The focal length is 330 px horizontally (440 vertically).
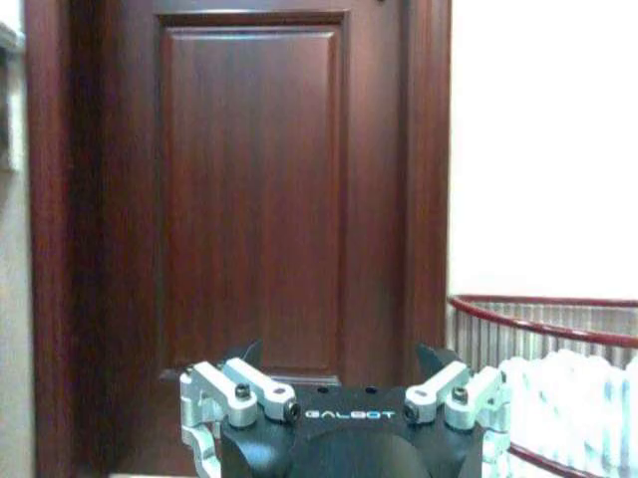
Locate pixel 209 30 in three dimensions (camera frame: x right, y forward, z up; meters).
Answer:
(-0.255, 0.734, 0.364)

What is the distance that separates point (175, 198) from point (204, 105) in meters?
0.174

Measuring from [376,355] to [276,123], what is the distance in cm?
45.5

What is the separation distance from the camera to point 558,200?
0.626 meters

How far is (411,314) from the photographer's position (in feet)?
2.089

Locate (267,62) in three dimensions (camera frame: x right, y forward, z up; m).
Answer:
(-0.124, 0.734, 0.309)

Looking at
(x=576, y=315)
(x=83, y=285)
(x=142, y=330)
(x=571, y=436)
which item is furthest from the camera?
(x=142, y=330)

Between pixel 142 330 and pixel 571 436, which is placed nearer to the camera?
pixel 571 436

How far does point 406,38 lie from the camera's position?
0.673 m

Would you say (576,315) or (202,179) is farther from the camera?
(202,179)

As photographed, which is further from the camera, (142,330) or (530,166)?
(142,330)

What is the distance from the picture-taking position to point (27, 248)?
63.5 cm

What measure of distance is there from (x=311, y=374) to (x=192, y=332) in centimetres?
28.8

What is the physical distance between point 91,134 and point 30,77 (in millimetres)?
115

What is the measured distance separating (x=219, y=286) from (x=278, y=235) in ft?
0.537

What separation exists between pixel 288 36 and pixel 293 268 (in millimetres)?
395

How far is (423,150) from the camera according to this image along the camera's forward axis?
621 mm

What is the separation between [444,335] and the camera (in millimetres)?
616

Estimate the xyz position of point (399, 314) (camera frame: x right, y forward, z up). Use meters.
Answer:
(0.164, 0.693, -0.113)

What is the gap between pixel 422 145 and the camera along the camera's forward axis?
2.039ft

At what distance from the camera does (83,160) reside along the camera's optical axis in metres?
0.679

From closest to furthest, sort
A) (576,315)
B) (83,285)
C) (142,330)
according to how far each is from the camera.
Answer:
(576,315)
(83,285)
(142,330)

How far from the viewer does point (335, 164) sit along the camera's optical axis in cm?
73.6
